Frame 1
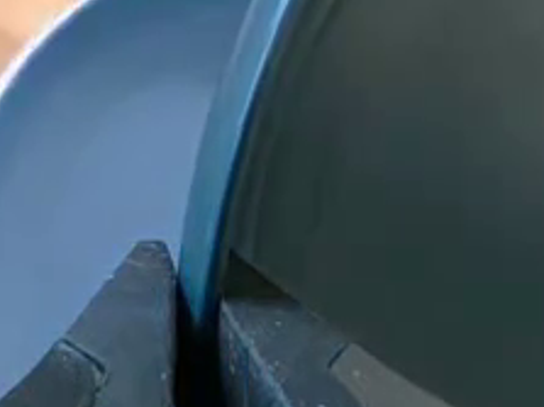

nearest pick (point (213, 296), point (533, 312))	Point (213, 296).
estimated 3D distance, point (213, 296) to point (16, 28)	7 inches.
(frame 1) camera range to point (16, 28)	9 inches.
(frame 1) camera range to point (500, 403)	6 inches.
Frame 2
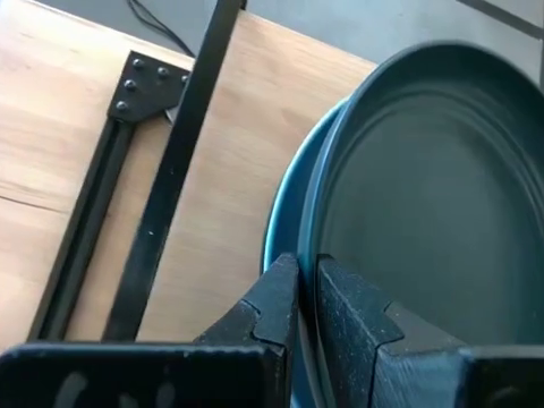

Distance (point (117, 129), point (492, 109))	11 inches.
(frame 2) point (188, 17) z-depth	52 inches.
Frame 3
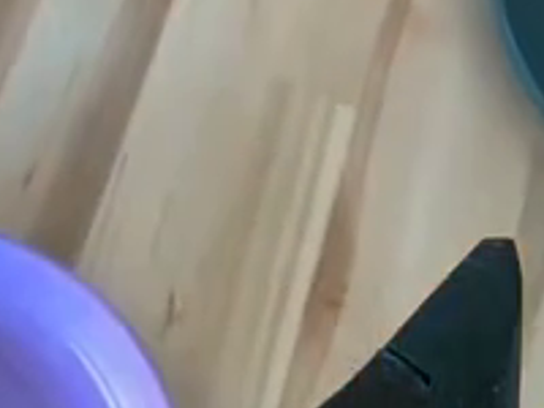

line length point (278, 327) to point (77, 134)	4 inches.
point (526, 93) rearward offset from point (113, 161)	3 inches.
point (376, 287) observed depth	15 inches.
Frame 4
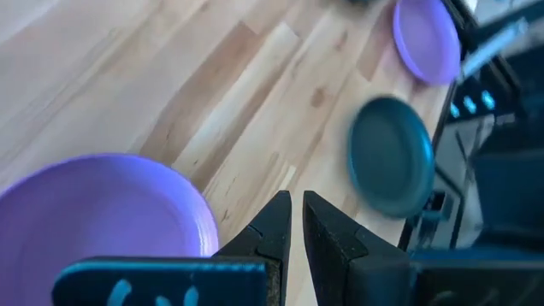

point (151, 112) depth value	12 inches.
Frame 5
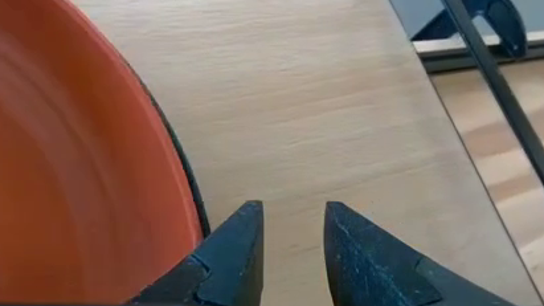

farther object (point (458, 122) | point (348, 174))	Point (458, 122).
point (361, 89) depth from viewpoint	8 inches.
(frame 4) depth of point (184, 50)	13 inches.
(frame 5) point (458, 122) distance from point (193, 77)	14 inches.
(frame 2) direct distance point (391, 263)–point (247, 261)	3 inches.
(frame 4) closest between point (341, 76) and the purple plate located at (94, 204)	The purple plate located at (94, 204).
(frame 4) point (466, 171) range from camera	87 inches.
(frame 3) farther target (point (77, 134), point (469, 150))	Point (469, 150).
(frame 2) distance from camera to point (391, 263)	6 inches.
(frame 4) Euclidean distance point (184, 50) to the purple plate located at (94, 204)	8 inches.
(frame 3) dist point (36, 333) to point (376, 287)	5 inches.
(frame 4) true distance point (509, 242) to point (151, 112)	104 inches.
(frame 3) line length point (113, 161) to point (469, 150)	6 inches.
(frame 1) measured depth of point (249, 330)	3 inches.
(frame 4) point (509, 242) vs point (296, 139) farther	Point (509, 242).
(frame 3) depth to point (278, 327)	14 inches.
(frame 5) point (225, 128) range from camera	6 inches.
